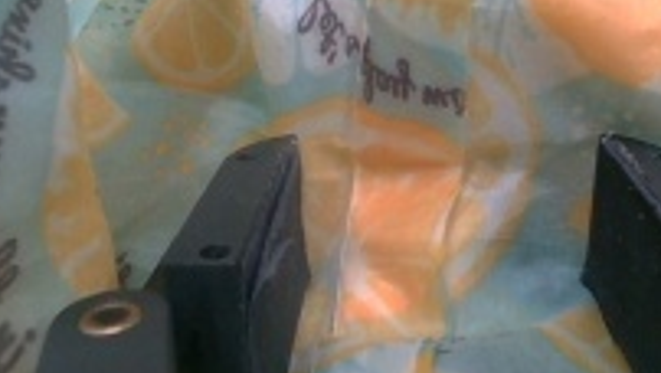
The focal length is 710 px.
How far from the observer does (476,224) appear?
102mm

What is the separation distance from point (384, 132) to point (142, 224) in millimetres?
39

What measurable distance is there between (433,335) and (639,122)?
41mm

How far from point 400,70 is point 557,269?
37mm

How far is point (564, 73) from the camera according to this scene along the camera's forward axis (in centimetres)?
9.6

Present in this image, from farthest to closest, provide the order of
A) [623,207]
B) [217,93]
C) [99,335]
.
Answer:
[217,93]
[623,207]
[99,335]

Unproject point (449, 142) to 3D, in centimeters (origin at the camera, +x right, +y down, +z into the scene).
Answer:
(1.8, -0.7, 10.3)

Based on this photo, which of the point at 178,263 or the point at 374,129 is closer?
the point at 178,263

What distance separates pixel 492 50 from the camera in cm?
10.9

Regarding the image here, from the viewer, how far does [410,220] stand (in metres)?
0.103

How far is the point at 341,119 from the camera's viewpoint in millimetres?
107

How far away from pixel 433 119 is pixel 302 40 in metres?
0.023

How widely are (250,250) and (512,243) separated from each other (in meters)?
0.044

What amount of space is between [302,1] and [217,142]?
2.6 cm

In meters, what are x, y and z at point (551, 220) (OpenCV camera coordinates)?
(0.032, 0.005, 0.101)

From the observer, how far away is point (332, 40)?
0.105 metres

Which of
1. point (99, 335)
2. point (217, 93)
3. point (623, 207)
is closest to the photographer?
point (99, 335)

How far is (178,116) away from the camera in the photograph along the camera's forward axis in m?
0.110

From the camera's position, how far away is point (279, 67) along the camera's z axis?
0.108m

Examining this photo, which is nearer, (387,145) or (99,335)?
(99,335)

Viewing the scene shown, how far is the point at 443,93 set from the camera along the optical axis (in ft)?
0.334

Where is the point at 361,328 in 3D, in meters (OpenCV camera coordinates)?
(0.004, 0.019, 0.098)

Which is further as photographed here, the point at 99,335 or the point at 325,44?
the point at 325,44
